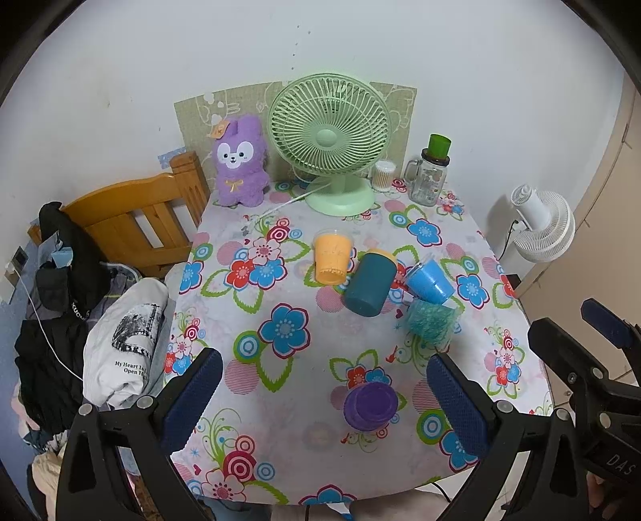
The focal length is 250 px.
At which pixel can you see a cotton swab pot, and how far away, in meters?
[382, 174], 0.578 meters

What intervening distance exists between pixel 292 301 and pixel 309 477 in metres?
0.292

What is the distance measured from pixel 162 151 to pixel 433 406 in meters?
0.832

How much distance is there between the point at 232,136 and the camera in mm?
476

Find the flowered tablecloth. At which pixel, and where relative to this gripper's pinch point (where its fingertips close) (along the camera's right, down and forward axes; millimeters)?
(280, 421), offset (-61, 170, 179)

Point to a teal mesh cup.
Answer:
[430,323]

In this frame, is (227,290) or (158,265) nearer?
(227,290)

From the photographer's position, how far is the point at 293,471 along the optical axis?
0.265 m

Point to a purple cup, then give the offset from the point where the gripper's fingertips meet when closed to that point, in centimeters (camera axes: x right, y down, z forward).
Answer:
(370, 405), offset (5.5, 11.0, 12.4)

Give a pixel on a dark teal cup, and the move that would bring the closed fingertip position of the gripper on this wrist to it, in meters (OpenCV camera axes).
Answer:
(370, 287), offset (0.076, -0.023, 0.254)

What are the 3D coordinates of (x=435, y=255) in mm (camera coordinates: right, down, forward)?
(242, -51, 490)

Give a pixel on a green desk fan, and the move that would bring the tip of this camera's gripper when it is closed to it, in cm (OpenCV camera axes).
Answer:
(328,136), offset (1.0, -26.9, 22.6)

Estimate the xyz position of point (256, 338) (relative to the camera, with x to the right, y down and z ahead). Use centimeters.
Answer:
(-10.9, 9.7, 38.7)

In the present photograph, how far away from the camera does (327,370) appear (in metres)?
0.357

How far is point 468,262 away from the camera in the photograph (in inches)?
18.93

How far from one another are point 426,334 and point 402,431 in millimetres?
152

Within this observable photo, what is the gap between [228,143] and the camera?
18.83 inches

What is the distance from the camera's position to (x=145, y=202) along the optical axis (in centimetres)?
56.9

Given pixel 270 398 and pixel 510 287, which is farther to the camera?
pixel 510 287

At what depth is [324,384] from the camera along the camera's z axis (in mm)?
344

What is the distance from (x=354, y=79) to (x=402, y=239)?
0.344m

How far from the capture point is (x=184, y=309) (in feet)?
1.359

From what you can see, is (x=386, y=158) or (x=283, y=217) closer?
(x=283, y=217)
